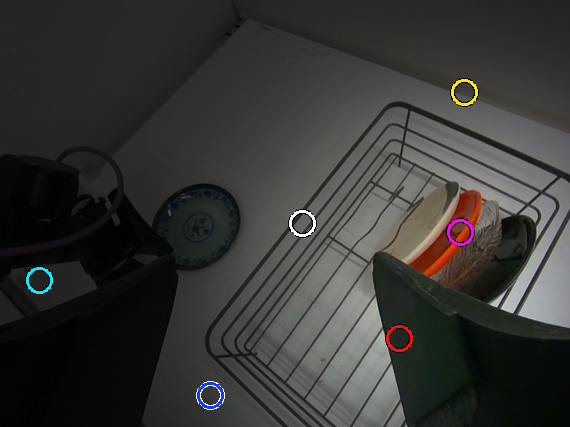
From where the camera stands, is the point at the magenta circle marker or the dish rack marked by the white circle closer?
point at the magenta circle marker
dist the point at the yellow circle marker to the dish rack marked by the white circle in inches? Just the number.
14.4
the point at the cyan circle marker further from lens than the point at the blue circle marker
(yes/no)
yes
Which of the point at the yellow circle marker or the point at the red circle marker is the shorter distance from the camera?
point at the red circle marker
